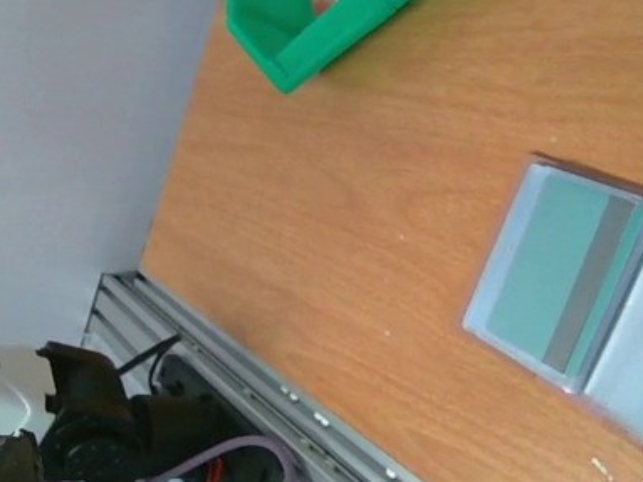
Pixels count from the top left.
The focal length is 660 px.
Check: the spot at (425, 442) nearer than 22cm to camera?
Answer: nope
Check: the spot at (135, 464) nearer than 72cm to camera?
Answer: yep
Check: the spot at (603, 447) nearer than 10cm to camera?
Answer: nope
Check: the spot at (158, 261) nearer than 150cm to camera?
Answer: yep
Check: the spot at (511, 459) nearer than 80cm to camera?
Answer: yep
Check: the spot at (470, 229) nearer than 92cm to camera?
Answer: yep
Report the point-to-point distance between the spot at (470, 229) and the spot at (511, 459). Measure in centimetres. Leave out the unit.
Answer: 12.6
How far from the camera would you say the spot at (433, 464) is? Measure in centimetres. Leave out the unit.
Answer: 36.5
